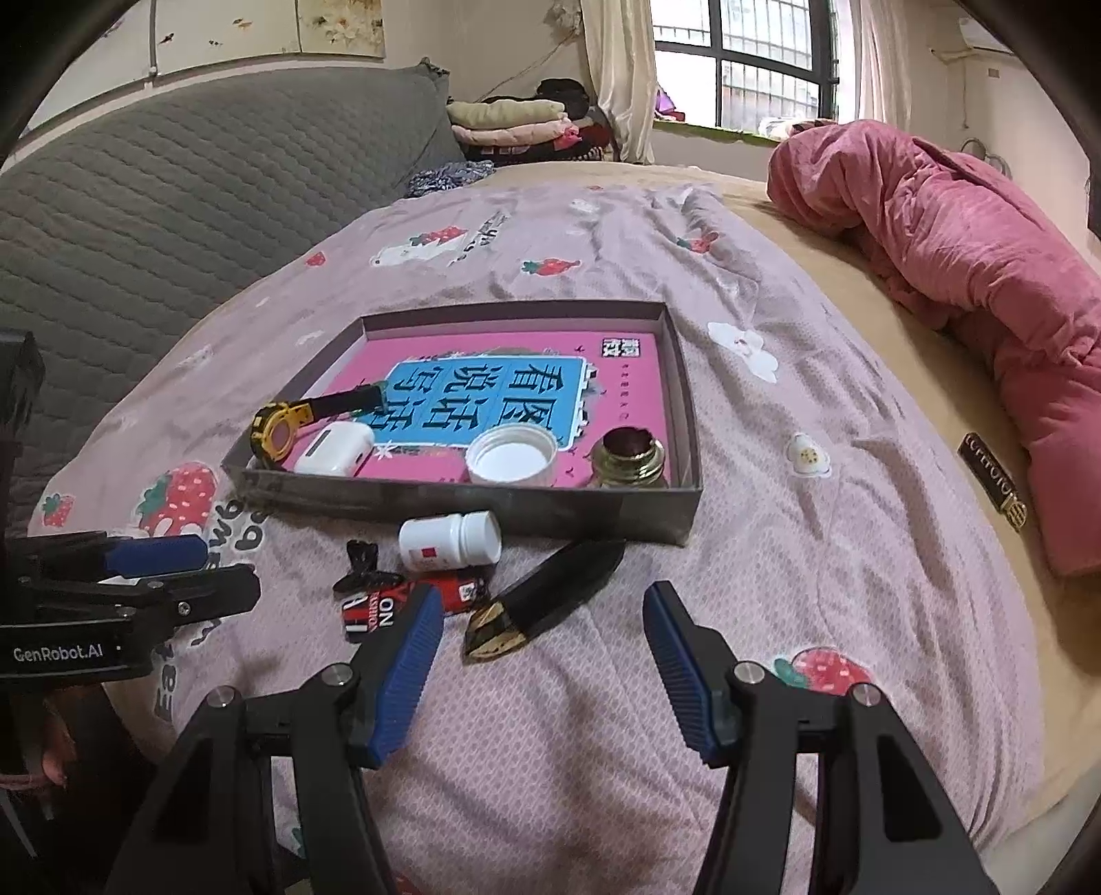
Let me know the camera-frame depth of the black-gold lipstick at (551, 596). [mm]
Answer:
Close to 181 millimeters.
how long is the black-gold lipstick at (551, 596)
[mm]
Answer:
Around 87 millimeters long.
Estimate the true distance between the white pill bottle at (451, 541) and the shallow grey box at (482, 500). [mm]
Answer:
Around 25 millimeters, point to point.
